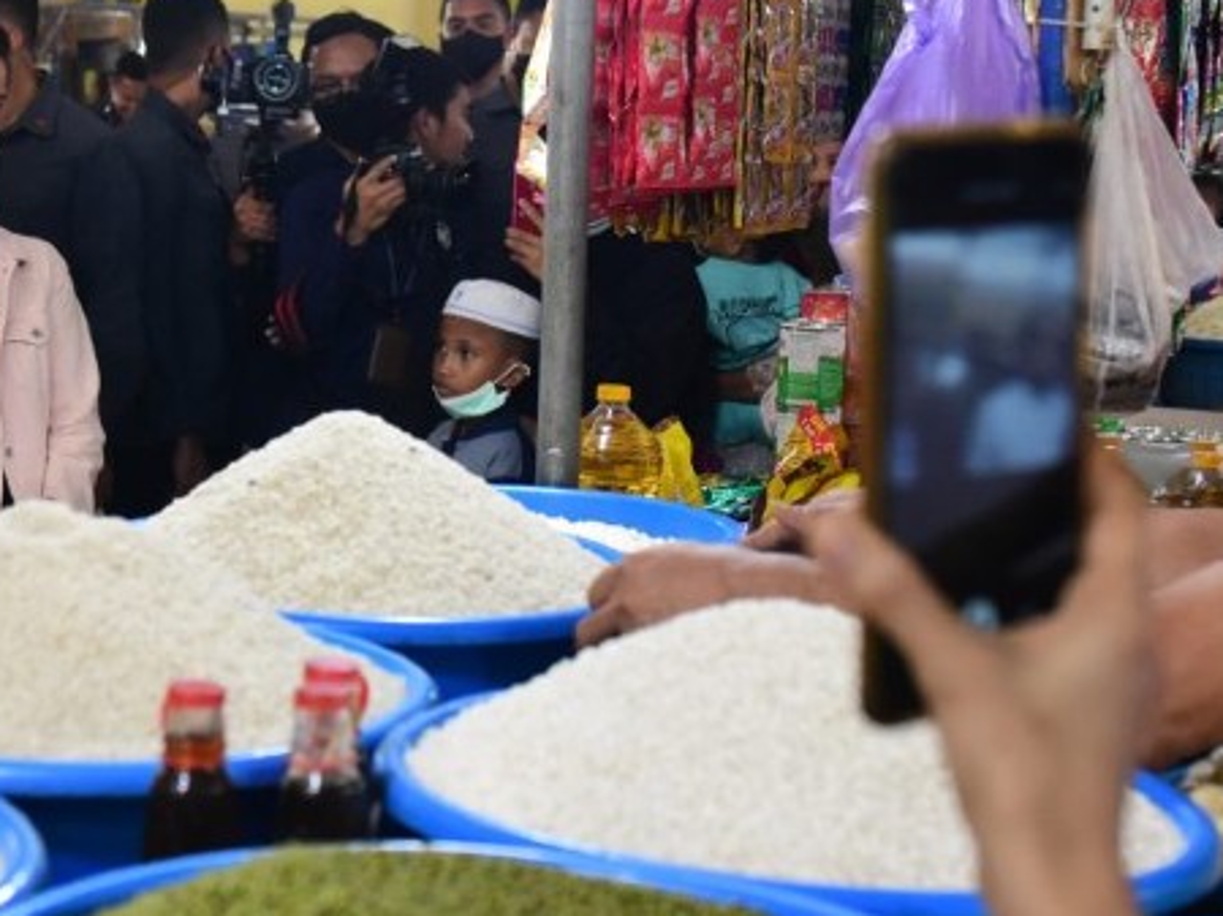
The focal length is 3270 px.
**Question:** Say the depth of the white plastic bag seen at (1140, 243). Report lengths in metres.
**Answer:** Roughly 3.93 metres from the viewpoint.

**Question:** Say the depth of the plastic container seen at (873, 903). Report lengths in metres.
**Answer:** Roughly 1.97 metres from the viewpoint.

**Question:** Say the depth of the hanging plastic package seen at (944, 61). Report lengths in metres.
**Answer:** Roughly 3.72 metres from the viewpoint.

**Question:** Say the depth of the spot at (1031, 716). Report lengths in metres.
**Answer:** Roughly 1.36 metres from the viewpoint.

